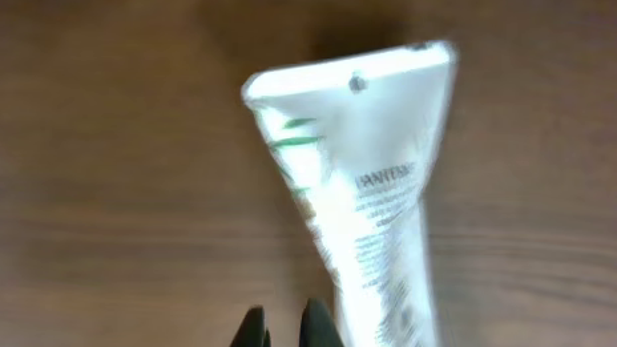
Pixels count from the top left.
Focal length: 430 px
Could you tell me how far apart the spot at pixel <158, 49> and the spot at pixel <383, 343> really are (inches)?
5.6 in.
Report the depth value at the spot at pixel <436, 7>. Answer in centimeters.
17.7 cm.
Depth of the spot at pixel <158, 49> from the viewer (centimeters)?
15.6 cm.
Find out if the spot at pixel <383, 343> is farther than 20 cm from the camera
No.
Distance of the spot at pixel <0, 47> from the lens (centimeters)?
14.4 cm.
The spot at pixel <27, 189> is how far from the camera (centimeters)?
15.8 cm.
